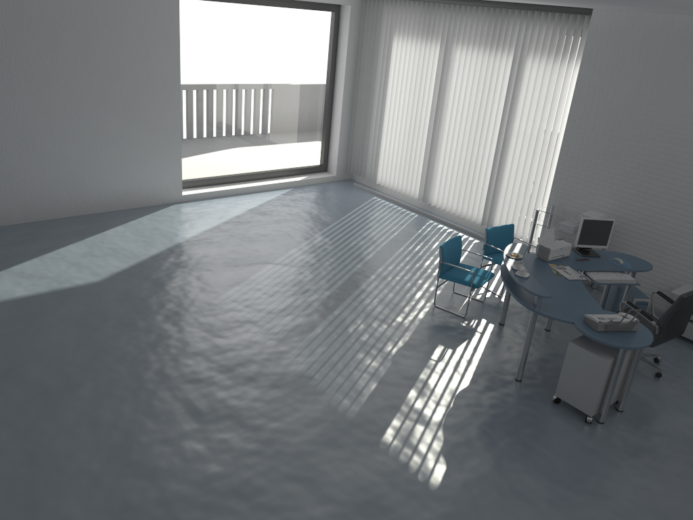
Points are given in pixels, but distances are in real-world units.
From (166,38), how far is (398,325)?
508 centimetres

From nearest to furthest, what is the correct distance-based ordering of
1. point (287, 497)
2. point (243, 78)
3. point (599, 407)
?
point (287, 497), point (599, 407), point (243, 78)

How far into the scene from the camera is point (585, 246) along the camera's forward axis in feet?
20.9

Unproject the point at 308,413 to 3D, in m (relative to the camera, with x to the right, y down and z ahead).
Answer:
(-0.30, 1.21, 4.74)

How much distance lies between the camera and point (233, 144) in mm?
9717

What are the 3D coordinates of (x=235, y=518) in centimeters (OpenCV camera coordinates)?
(-69, 160, 372)

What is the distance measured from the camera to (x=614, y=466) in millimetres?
4495

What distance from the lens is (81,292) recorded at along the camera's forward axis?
6.20m

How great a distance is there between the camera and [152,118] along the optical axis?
837 cm

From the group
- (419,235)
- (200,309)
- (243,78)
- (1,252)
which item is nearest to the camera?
(200,309)

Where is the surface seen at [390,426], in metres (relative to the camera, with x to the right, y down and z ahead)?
(0.34, 1.30, 4.67)

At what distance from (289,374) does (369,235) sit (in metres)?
3.69

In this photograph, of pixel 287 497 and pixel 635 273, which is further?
pixel 635 273

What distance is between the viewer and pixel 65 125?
767 centimetres

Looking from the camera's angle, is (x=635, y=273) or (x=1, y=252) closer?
(x=635, y=273)

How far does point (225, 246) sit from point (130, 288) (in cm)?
156

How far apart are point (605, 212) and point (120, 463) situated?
6.03 meters

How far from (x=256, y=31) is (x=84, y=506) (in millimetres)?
7511

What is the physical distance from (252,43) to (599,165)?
17.8ft

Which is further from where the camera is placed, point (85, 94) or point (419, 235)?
point (419, 235)

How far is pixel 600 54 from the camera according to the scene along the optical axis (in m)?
7.01

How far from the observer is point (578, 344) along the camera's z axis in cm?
491

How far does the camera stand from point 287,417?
4665 mm
